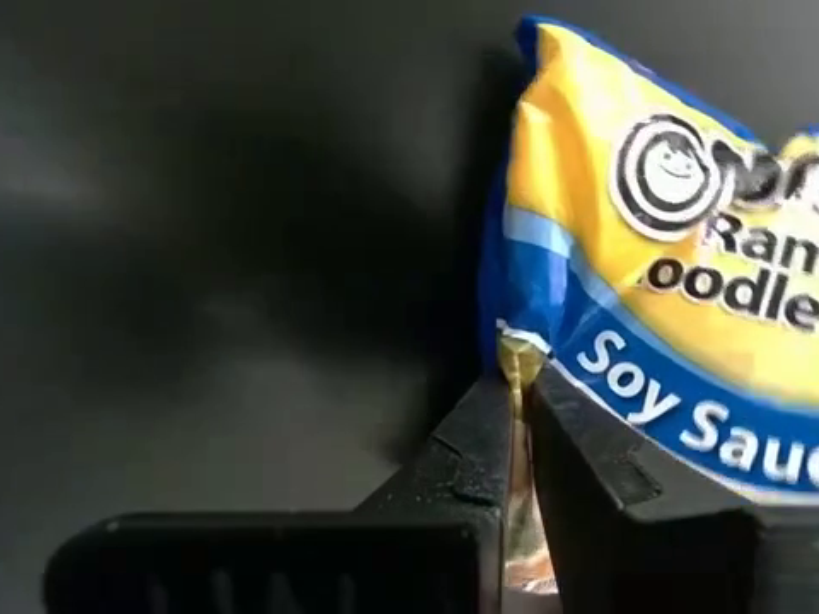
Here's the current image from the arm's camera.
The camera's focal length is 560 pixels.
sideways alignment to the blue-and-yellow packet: 0.046 m right
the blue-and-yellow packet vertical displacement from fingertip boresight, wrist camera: 0.019 m up
